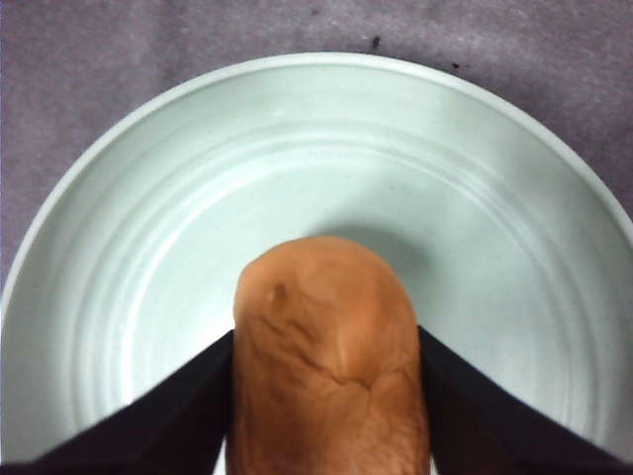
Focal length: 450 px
1. If I'm looking through this camera, how far away is point column 122, row 15?
A: 16.5 centimetres B: 24.6 centimetres
A
2. If I'm looking through this camera, how far away is point column 83, row 223?
A: 79.7 centimetres B: 44.9 centimetres C: 14.2 centimetres D: 25.3 centimetres
C
3. Along the viewing direction, how far away is point column 305, row 447?
A: 52.7 centimetres B: 29.0 centimetres C: 8.8 centimetres D: 15.9 centimetres
C
